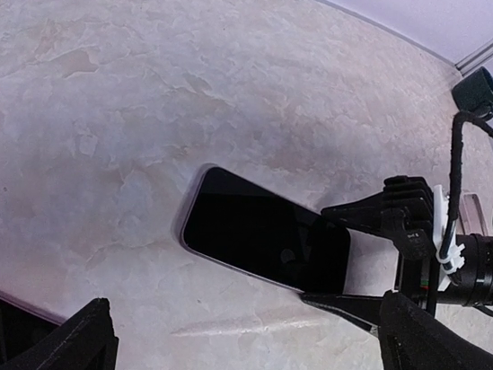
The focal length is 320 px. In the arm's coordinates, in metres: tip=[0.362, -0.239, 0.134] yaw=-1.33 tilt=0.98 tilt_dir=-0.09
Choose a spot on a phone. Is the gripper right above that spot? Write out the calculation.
Phone: at (240, 226)
Going straight down, the gripper lands at: (167, 308)
Gap right in the picture ≈ 0.054 m
Gap up in the picture ≈ 0.063 m
Picture right, in the arm's axes = (cos(yaw), sin(yaw)) = (cos(-1.33), sin(-1.33)) = (0.238, -0.971)
Picture up, in the arm's axes = (-sin(yaw), cos(yaw)) = (0.971, 0.238)
Move = gap right · picture right + gap up · picture up = 0.054 · (0.238, -0.971) + 0.063 · (0.971, 0.238) = (0.074, -0.037) m
Goal = tip + move = (0.362, -0.239) + (0.074, -0.037) = (0.436, -0.276) m
Length of the move = √(0.074² + (-0.037)²) = 0.083 m
Lined up (within 0.02 m)? 0.083 ≥ 0.02, so no
